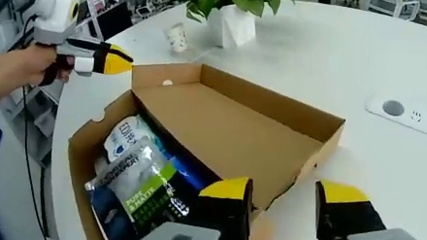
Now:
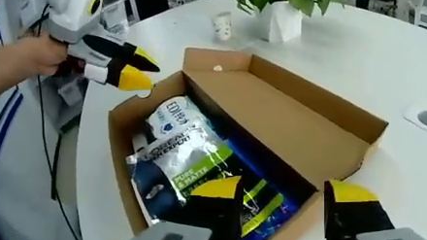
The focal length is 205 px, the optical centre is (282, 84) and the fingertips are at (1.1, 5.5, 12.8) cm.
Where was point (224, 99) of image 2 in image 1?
[169, 115]
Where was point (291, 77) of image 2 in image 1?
[241, 83]
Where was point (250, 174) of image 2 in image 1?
[195, 191]
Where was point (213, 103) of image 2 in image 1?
[157, 121]
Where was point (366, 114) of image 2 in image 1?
[320, 113]
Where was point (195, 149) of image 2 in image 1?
[143, 170]
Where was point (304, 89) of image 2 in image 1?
[254, 95]
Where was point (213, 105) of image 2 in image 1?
[157, 123]
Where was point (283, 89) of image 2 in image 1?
[235, 97]
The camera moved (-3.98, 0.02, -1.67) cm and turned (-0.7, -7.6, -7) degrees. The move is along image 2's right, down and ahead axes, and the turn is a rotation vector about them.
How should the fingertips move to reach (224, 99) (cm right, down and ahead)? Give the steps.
Same point in image 1: (169, 115)
Lens distortion: too large to triangulate
Estimated depth ≈ 26.2 cm
Right of the camera ≈ -7.7 cm
Down from the camera ≈ 1.9 cm
Offset = (right, down, depth) − fingertips = (-7.7, 1.9, 26.2) − (1.1, 5.5, 12.8) = (-8.8, -3.6, 13.4) cm
Between the fingers? no
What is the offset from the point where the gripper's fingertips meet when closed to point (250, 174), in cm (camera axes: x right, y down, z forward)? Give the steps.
Same point in image 1: (195, 191)
Lens distortion: too large to triangulate
Estimated depth ≈ 18.6 cm
Right of the camera ≈ -3.1 cm
Down from the camera ≈ 8.8 cm
Offset = (right, down, depth) − fingertips = (-3.1, 8.8, 18.6) − (1.1, 5.5, 12.8) = (-4.2, 3.3, 5.8) cm
Between the fingers? no
